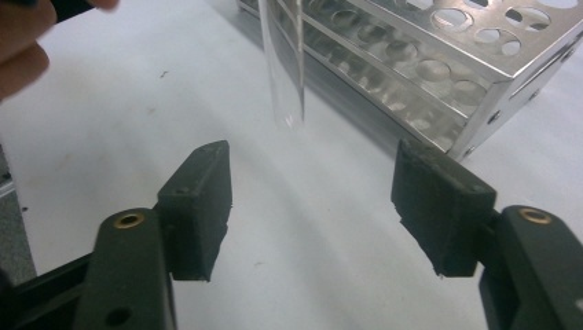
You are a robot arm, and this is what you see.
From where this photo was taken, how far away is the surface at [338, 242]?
16.4 centimeters
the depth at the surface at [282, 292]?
15.3 centimeters
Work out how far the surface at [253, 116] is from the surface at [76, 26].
23.0 centimeters
